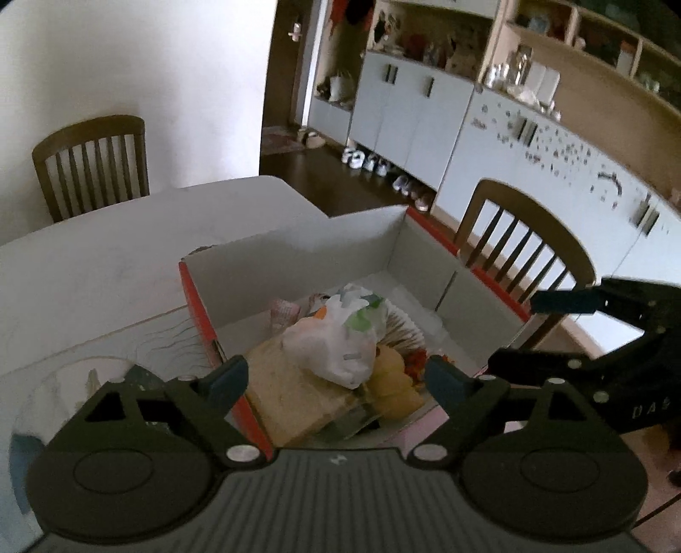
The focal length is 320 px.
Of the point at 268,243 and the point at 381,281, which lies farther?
the point at 381,281

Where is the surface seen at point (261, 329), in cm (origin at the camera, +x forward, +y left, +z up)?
(34.8, 8.5, -5.1)

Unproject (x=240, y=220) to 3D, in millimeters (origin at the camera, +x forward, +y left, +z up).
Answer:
(489, 155, 100)

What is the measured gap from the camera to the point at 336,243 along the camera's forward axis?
0.363 meters

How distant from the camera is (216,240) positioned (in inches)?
17.52

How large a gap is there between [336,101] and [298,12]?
3.315ft

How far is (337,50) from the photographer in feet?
7.928

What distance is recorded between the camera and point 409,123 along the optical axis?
199.1 cm

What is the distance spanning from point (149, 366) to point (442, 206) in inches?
81.89

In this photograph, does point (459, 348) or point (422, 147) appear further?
point (422, 147)

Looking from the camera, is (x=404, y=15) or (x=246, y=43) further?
(x=404, y=15)

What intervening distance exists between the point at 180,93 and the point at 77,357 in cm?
105.8

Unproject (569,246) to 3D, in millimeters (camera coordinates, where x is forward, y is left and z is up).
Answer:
(663, -601, 97)

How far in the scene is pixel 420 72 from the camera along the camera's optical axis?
5.719 ft

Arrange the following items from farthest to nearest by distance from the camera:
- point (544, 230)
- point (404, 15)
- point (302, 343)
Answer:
point (404, 15), point (544, 230), point (302, 343)

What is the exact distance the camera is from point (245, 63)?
0.980m

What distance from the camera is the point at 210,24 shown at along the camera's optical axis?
78.1 centimetres

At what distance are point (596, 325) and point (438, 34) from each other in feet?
7.512

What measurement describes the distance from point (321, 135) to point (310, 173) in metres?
0.724

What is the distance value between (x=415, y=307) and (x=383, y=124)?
2.162m

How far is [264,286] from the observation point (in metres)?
0.338

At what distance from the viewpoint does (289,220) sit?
1.675ft

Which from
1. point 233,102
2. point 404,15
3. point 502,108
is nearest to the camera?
point 233,102
